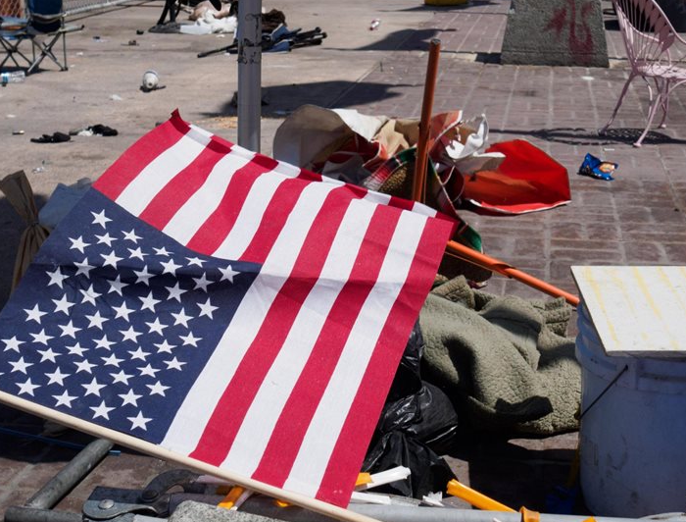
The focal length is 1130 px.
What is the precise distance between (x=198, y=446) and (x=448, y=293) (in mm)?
2020

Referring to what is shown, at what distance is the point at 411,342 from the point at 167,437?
3.79 ft

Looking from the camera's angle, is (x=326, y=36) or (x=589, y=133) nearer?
(x=589, y=133)

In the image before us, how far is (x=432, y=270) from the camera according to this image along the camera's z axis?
3058mm

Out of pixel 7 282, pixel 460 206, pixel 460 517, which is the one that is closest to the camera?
pixel 460 517

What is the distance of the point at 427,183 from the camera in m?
5.44

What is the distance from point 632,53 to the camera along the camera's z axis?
27.7 ft

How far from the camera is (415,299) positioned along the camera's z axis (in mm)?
3028

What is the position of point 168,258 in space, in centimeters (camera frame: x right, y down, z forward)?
(-46, -1, 303)

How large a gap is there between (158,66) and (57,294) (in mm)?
9111

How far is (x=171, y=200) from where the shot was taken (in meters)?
3.18

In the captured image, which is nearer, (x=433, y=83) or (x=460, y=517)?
(x=460, y=517)

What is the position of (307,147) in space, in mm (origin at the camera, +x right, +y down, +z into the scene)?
(-188, -597, 5970)

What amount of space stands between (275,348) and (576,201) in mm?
4098

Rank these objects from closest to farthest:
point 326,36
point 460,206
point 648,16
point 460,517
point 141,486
point 460,517 < point 141,486 < point 460,206 < point 648,16 < point 326,36

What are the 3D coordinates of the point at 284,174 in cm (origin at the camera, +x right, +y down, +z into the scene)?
(-17, -26, 335)

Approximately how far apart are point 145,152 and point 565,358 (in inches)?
70.6

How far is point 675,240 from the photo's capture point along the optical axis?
587 centimetres

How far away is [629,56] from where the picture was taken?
334 inches

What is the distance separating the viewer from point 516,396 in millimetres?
3828

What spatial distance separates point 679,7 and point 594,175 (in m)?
8.42

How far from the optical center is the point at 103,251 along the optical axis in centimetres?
303
